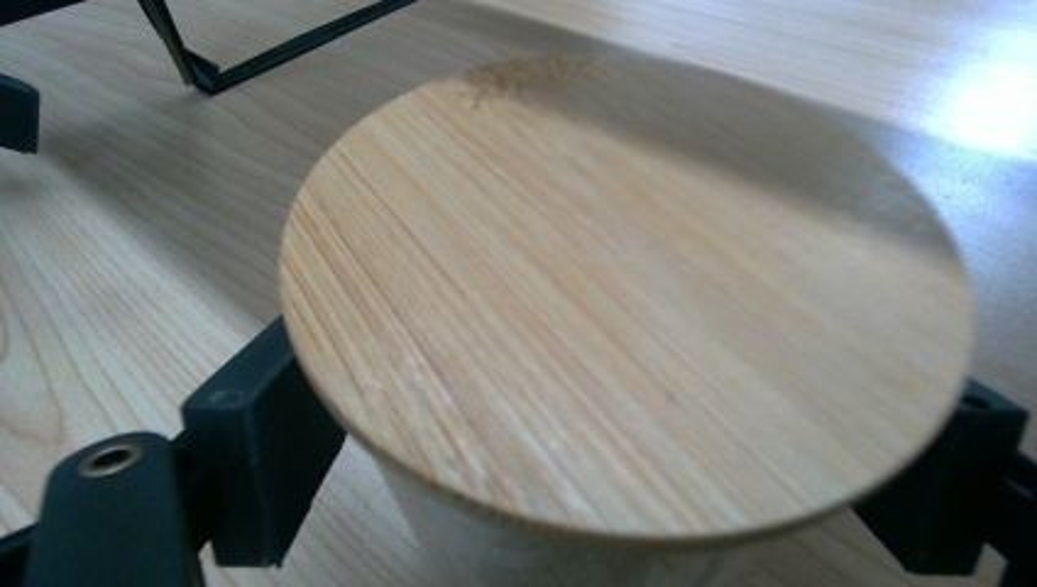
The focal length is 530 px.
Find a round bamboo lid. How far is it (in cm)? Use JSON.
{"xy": [624, 294], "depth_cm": 4.8}
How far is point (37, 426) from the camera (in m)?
0.135
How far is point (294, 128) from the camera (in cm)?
22.5
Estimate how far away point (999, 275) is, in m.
0.163
